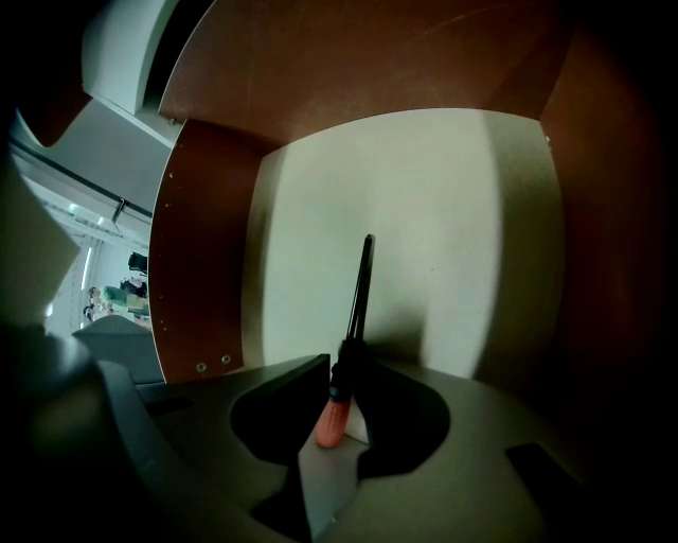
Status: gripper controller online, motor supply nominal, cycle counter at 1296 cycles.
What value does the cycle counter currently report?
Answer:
The cycle counter reports 1296 cycles.
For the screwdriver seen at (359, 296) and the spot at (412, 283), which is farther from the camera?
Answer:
The screwdriver seen at (359, 296) is further.
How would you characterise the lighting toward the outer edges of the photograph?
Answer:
Dark and heavily vignetted
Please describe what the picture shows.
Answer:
A gripper with black fingers is positioned around a screwdriver with a red handle, in front of a pale panel bordered by brown surfaces, with part of a bright room visible at the left.
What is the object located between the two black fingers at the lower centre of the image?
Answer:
A screwdriver
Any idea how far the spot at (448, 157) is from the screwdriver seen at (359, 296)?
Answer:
The distance is about 3.9 in.
